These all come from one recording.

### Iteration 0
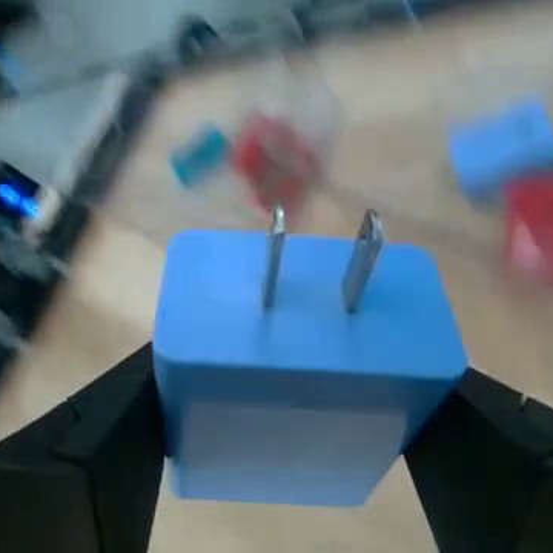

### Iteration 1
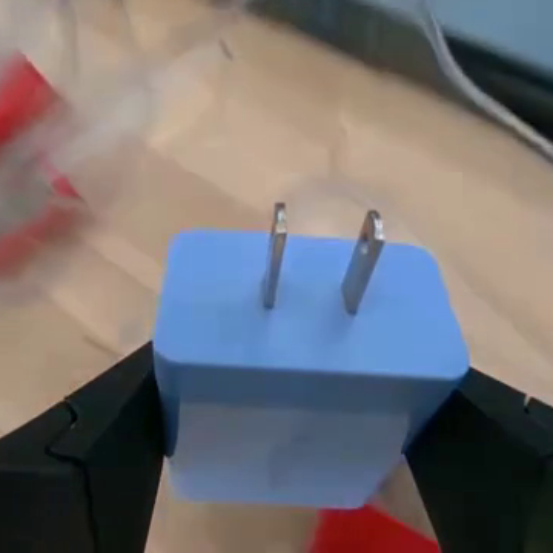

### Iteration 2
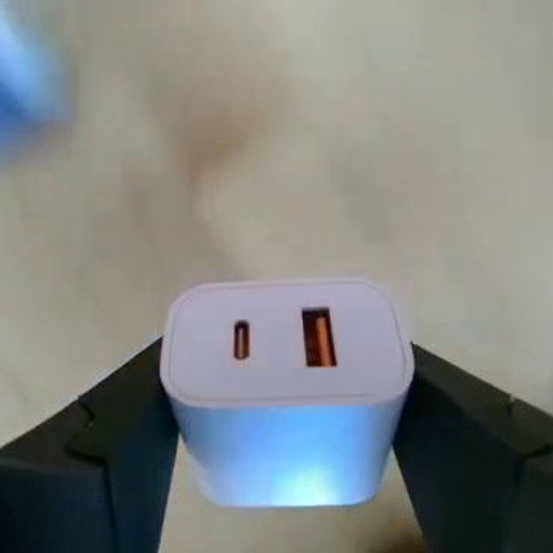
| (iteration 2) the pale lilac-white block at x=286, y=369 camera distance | 0.084 m |
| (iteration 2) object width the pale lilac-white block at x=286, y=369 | 0.039 m |
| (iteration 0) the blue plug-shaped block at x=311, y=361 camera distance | 0.074 m |
